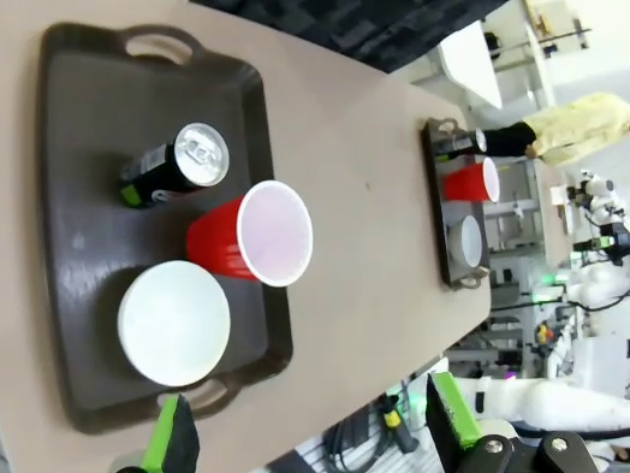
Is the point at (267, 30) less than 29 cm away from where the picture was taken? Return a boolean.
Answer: False
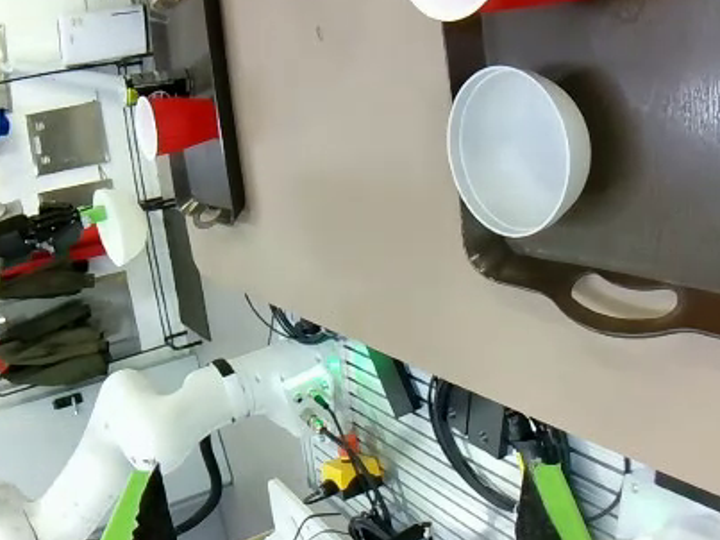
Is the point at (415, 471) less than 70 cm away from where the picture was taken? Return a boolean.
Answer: False
